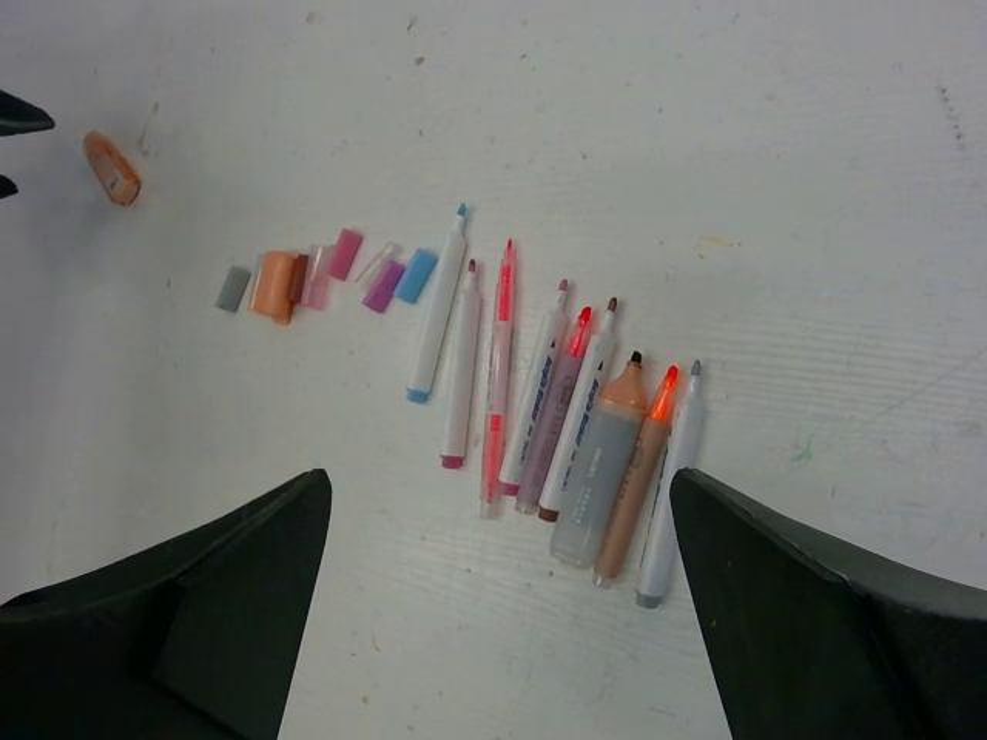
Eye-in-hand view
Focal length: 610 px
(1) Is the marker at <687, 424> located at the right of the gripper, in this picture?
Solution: yes
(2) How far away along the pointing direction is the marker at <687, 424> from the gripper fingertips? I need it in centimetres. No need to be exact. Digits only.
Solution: 8
